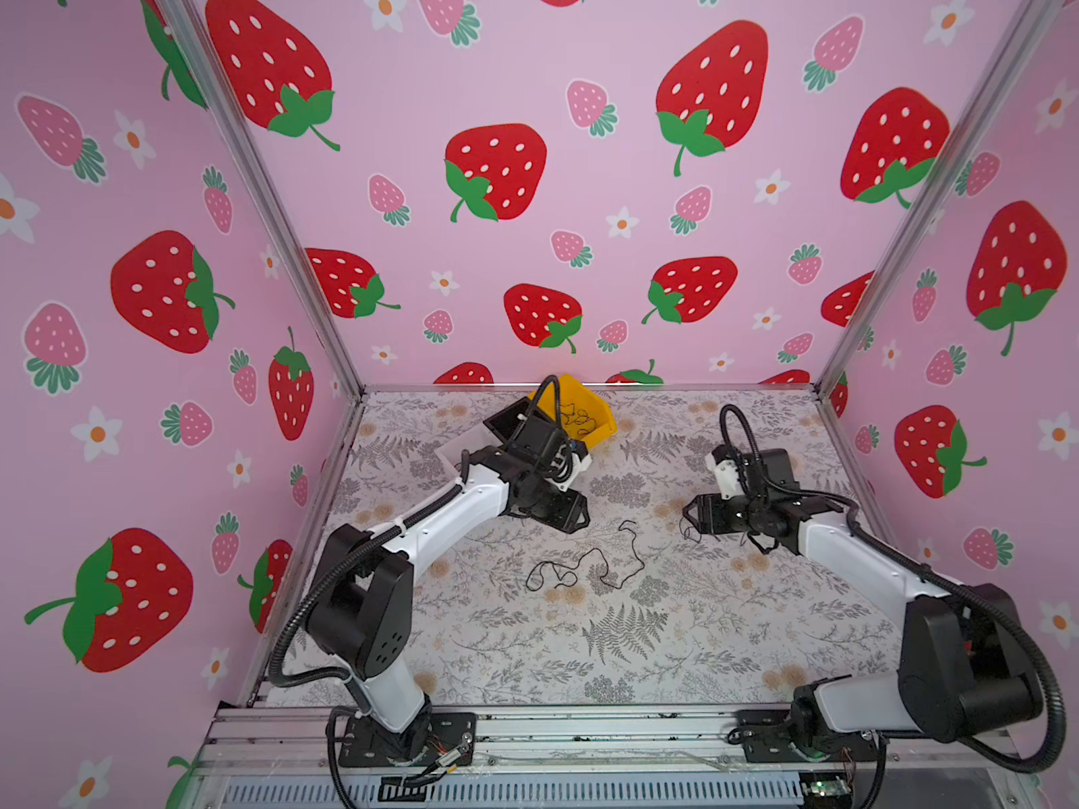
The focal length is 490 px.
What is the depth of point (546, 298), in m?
1.089
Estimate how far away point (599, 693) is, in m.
0.798
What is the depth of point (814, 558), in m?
0.618
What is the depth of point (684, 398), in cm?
121.9
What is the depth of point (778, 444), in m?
1.130
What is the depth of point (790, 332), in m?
1.159
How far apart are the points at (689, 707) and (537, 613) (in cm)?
29.1
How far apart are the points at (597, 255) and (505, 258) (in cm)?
18.9
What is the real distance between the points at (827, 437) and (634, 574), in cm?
58.6
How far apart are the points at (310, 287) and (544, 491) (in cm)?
68.2
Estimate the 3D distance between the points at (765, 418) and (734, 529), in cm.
47.5
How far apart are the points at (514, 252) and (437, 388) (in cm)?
42.8
